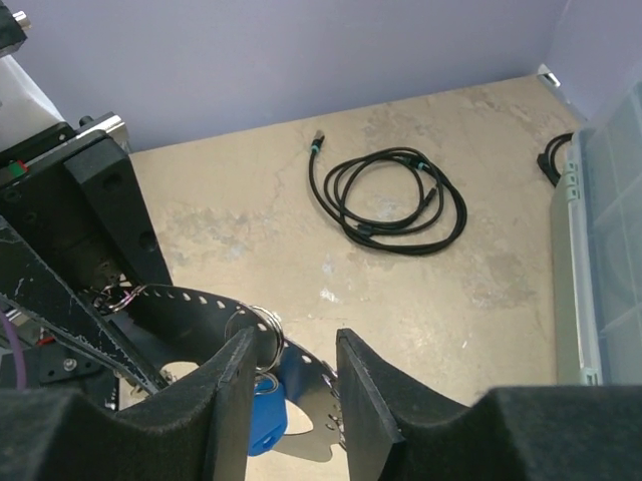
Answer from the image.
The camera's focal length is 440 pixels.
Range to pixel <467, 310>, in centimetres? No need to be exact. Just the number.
51
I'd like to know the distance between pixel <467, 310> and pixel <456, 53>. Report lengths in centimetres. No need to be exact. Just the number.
45
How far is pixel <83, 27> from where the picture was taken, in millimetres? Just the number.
538
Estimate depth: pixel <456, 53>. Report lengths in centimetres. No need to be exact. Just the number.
73
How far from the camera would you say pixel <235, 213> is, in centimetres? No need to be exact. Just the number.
60
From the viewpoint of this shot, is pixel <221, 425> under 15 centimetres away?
yes
